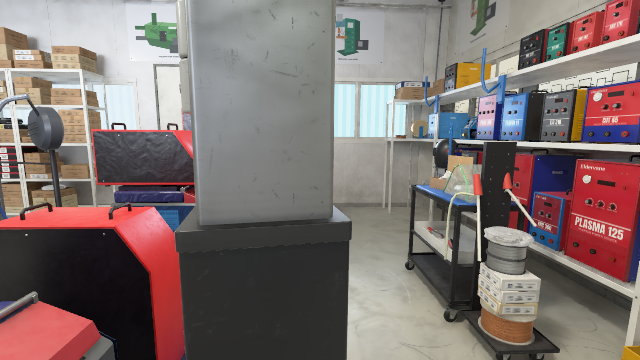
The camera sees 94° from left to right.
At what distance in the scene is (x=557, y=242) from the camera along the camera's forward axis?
7.439ft

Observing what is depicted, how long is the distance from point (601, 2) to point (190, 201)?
3566 mm

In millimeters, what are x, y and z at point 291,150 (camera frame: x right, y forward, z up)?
(-29, 302, 30)

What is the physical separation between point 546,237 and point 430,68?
143.42 inches

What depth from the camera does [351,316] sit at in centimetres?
216.1

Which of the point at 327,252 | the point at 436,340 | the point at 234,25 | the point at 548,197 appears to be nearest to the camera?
the point at 234,25

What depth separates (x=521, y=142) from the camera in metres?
2.59

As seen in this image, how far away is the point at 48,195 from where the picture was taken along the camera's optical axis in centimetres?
460.7

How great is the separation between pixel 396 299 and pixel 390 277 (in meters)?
0.38

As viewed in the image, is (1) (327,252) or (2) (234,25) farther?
(1) (327,252)

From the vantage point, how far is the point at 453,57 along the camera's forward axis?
4909 millimetres

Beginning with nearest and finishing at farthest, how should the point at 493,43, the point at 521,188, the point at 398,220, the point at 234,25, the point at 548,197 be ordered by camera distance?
the point at 234,25 < the point at 548,197 < the point at 521,188 < the point at 493,43 < the point at 398,220

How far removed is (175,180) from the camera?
196.2 cm

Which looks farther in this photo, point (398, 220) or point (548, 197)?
point (398, 220)

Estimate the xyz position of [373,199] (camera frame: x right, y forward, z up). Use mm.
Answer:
(978, 5468, -356)

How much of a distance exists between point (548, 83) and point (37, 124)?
4.53 m

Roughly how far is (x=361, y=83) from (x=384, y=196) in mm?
2030

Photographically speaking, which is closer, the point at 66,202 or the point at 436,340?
the point at 436,340

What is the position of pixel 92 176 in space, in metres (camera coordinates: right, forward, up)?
(-3.488, 4.588, 0.054)

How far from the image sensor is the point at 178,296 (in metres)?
1.49

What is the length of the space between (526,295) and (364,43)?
4485 mm

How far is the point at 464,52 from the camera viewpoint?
457.2 cm

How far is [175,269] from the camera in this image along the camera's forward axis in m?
1.46
